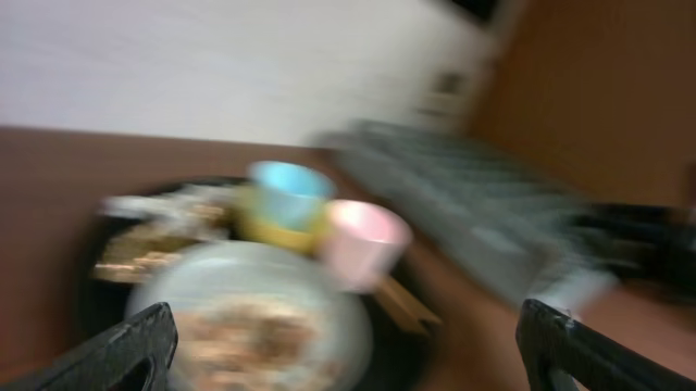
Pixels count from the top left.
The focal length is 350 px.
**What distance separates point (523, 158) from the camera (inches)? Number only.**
37.1

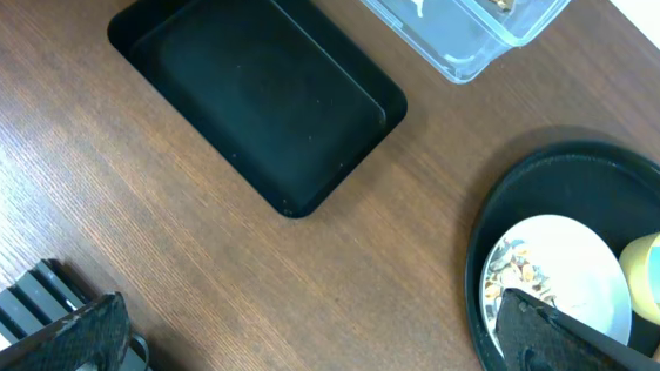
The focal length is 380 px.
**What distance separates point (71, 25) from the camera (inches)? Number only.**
15.0

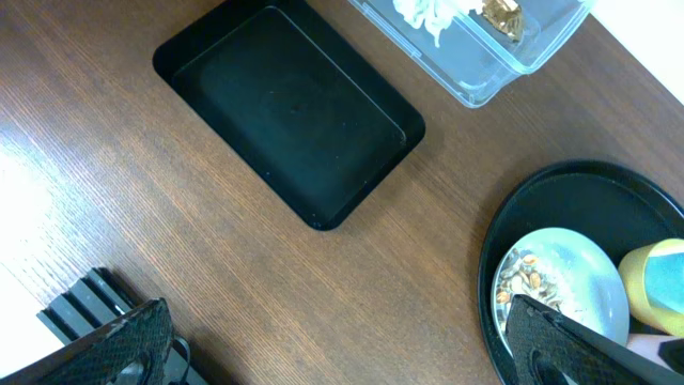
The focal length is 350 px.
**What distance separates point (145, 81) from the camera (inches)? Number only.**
15.4

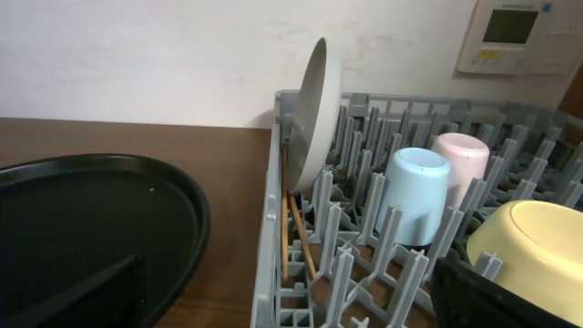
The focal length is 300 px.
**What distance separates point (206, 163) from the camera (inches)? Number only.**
19.4

